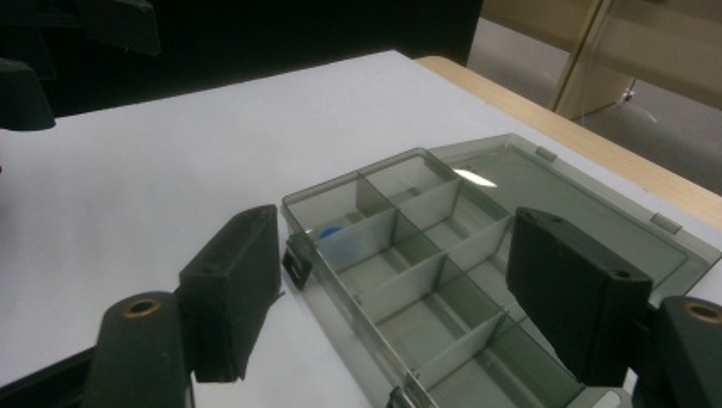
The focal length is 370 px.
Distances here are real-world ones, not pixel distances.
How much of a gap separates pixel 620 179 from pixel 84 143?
1.740 feet

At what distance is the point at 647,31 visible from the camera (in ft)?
4.08

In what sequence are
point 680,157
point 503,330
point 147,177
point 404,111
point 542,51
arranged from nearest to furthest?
1. point 503,330
2. point 147,177
3. point 404,111
4. point 680,157
5. point 542,51

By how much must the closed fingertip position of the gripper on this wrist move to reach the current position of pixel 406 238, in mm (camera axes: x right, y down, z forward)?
(23, 18, 147)

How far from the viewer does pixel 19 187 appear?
0.31 metres

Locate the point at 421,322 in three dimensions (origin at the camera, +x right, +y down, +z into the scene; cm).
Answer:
(3.9, 7.6, 23.8)

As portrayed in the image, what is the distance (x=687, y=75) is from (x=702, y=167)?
0.48 metres

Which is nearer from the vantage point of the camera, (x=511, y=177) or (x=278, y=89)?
(x=511, y=177)

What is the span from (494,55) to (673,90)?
3.899 feet

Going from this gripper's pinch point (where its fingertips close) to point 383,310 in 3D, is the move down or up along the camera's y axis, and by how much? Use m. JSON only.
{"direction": "down", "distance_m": 0.059}

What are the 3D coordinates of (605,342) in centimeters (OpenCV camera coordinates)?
(4.6, 2.6, 6.8)

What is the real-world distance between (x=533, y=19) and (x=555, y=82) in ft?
1.88

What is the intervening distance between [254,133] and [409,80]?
0.23 metres

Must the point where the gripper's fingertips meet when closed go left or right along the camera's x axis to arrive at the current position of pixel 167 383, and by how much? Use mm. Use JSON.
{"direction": "left", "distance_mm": 33}

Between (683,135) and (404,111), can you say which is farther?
(683,135)

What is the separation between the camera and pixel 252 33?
77.8 centimetres

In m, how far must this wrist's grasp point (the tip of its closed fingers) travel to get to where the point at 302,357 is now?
0.14

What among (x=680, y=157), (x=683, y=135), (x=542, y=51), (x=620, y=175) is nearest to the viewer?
(x=620, y=175)

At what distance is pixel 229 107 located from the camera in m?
0.43

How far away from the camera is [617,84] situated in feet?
5.57

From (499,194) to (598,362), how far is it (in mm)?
277

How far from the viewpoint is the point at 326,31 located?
88.3 centimetres

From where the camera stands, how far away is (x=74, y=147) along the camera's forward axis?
360mm

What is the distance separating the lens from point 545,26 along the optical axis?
152.5 centimetres

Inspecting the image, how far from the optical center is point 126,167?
342 millimetres

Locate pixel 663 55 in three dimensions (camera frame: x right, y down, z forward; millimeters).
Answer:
(1018, -501, 1235)
